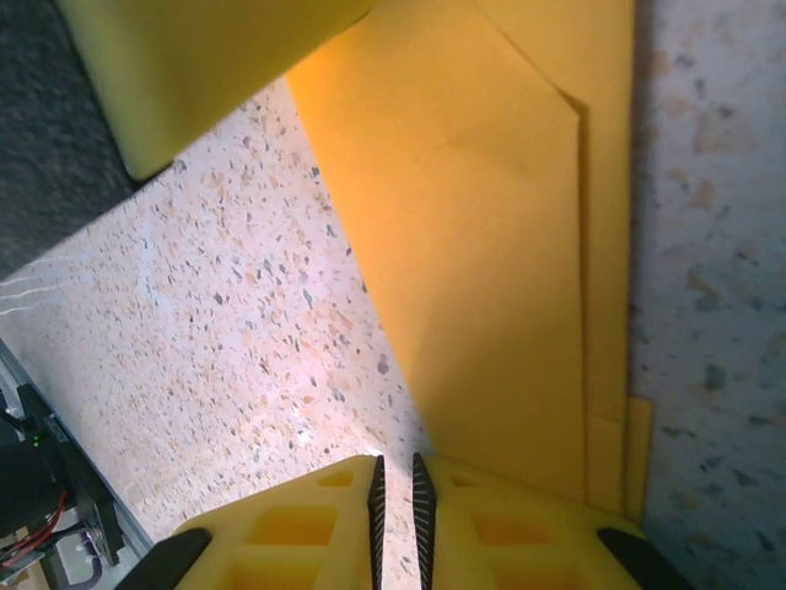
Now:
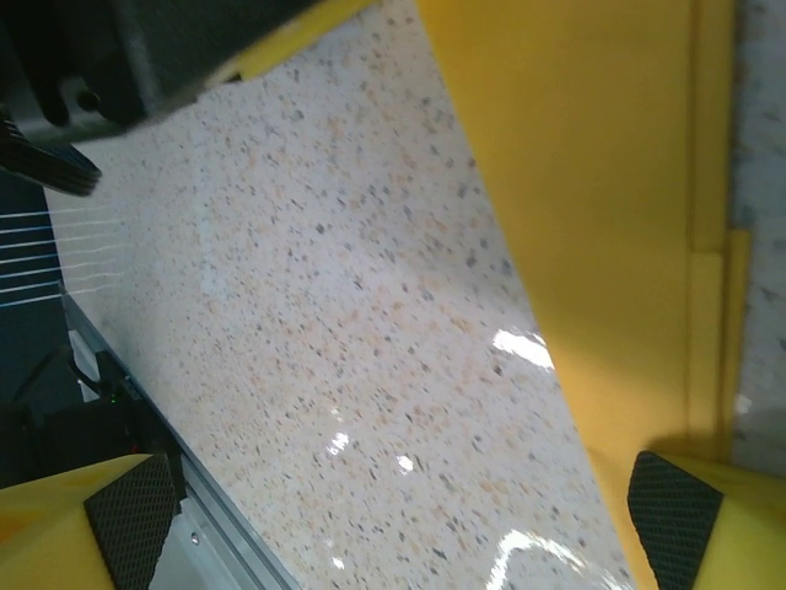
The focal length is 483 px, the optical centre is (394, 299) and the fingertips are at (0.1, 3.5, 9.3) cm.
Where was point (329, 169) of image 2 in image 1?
[222, 233]
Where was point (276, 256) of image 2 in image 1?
[178, 320]
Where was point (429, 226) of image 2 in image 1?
[332, 318]
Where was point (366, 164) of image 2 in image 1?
[258, 234]
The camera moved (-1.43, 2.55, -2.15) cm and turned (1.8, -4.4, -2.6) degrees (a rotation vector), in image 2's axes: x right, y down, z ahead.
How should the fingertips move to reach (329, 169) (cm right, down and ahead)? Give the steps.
Same point in image 1: (222, 233)
Lens distortion: small
Without the rotation = (222, 233) rotated by (-1.8, 4.4, 2.6) degrees = (266, 243)
Shift in y = 243 − 169 = 74 px
Pixels from centre = 243 − 299 = -56 px
Depth = (focal length × move down − pixels from centre × move ahead) / shift = (483 × 2.55 − (-56) × (-2.15)) / 74 = (1231.65 − 120.4) / 74 = 1111.25 / 74 = 15.0 cm
Right of the camera = (x − centre x) × depth / focal length = (329 − 394) × 15.0 / 483 = -2.0 cm
Down from the camera = (y − centre y) × depth / focal length = (169 − 299) × 15.0 / 483 = -4.0 cm
From the fingertips = (right, down, depth) − fingertips = (-2.0, -4.0, 15.0) − (0.1, 3.5, 9.3) = (-2.1, -7.5, 5.7) cm
If I closed now, would that point be between the fingertips? no
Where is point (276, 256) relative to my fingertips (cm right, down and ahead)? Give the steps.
Same point in image 1: (178, 320)
Lens distortion: small
Without the rotation = (178, 320) rotated by (-1.8, 4.4, 2.6) degrees = (220, 326)
Shift in y = 326 − 256 = 70 px
Pixels from centre = 326 − 299 = 27 px
Depth = (focal length × move down − pixels from centre × move ahead) / shift = (483 × 2.55 − 27 × (-2.15)) / 70 = (1231.65 − (-58.05)) / 70 = 1289.7 / 70 = 18.4 cm
Right of the camera = (x − centre x) × depth / focal length = (276 − 394) × 18.4 / 483 = -4.5 cm
Down from the camera = (y − centre y) × depth / focal length = (256 − 299) × 18.4 / 483 = -1.6 cm
From the fingertips = (right, down, depth) − fingertips = (-4.5, -1.6, 18.4) − (0.1, 3.5, 9.3) = (-4.6, -5.1, 9.1) cm
If I closed now, would that point be between the fingertips? no
